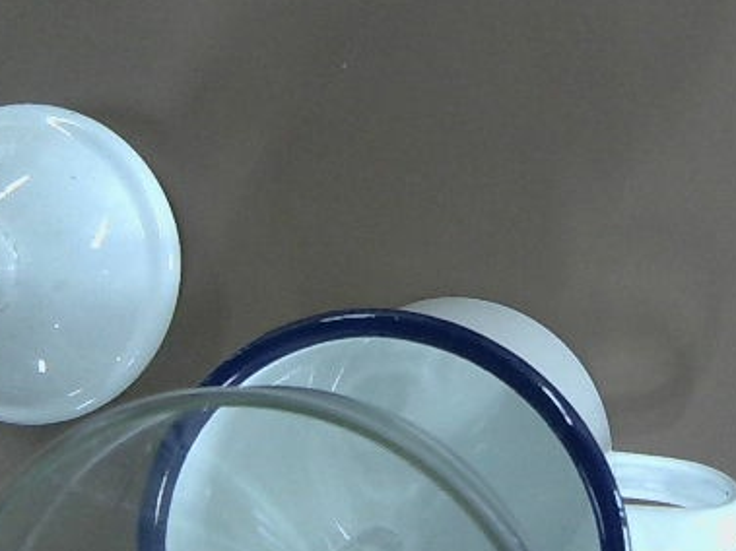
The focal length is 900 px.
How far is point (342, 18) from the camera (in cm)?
29.7
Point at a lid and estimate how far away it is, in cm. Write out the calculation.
Pixel: (30, 241)
Endpoints: (31, 105), (31, 421)
Apparent size = 421 - 105 = 316 px
Real size: about 10.6 cm
Depth = focal length * real size / apparent size = 900 * 10.6 / 316 = 30.2 cm
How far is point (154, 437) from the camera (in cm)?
20.5
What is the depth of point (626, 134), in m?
0.284
